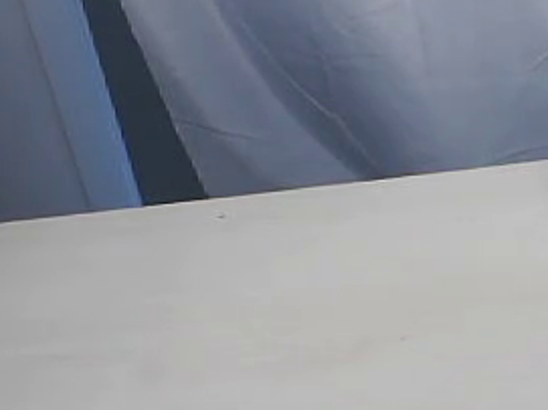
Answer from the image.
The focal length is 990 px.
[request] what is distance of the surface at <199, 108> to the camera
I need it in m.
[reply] ~0.993 m
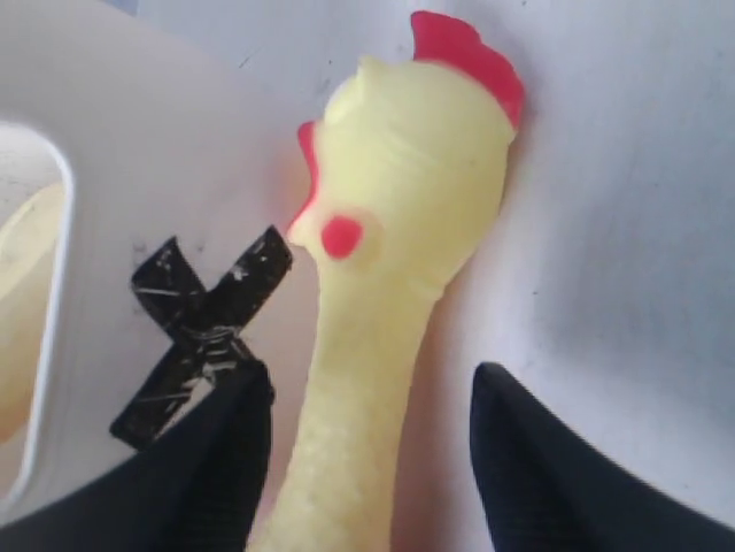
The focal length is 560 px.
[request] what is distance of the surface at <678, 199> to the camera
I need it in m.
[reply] ~0.118 m
